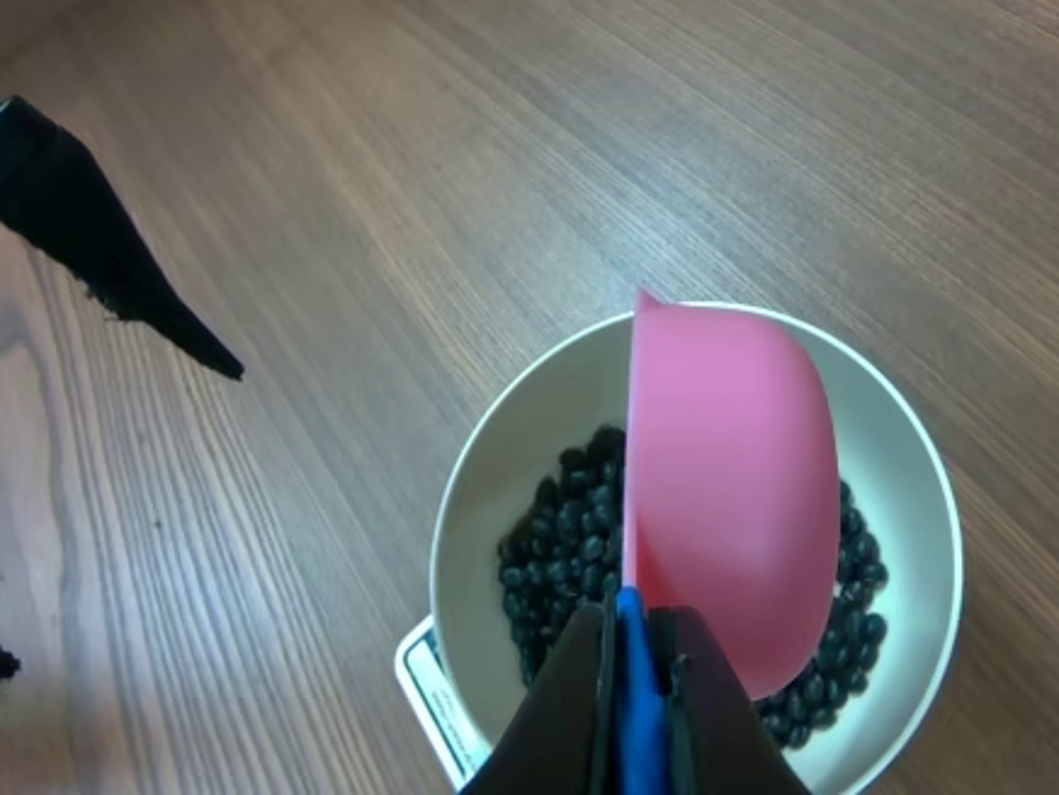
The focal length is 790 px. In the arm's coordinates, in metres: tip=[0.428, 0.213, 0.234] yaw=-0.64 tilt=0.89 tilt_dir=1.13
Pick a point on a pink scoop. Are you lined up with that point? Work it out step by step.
Pink scoop: pixel (732, 450)
Going straight down, the gripper lands at: (780, 698)
Offset right in the image ≈ 0.009 m (measured in the arm's xy plane; from this camera angle, the point appears left of the landing spot)
Offset up in the image ≈ 0.029 m
Image right, in the arm's axes = (cos(yaw), sin(yaw)) = (cos(-0.64), sin(-0.64)) = (0.802, -0.597)
Image up, in the arm's axes = (-sin(yaw), cos(yaw)) = (0.597, 0.802)
Move = offset right × image right + offset up × image up = 0.009 × (0.802, -0.597) + 0.029 × (0.597, 0.802) = (0.025, 0.018) m
Target = tip + move = (0.428, 0.213) + (0.025, 0.018) = (0.453, 0.231) m
Length of the move = √(0.025² + 0.018²) = 0.031 m
Lined up (within 0.02 m)? 0.031 ≥ 0.02, so no
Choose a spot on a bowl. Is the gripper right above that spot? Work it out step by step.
Bowl: pixel (564, 397)
Going straight down, the gripper lands at: (780, 698)
Offset right in the image ≈ -0.072 m
Offset up in the image ≈ 0.105 m
Image right, in the arm's axes = (cos(yaw), sin(yaw)) = (cos(-0.64), sin(-0.64)) = (0.802, -0.597)
Image up, in the arm's axes = (-sin(yaw), cos(yaw)) = (0.597, 0.802)
Move = offset right × image right + offset up × image up = -0.072 × (0.802, -0.597) + 0.105 × (0.597, 0.802) = (0.005, 0.127) m
Target = tip + move = (0.428, 0.213) + (0.005, 0.127) = (0.433, 0.340) m
Length of the move = √(0.005² + 0.127²) = 0.127 m
Lined up (within 0.02 m)? 0.127 ≥ 0.02, so no
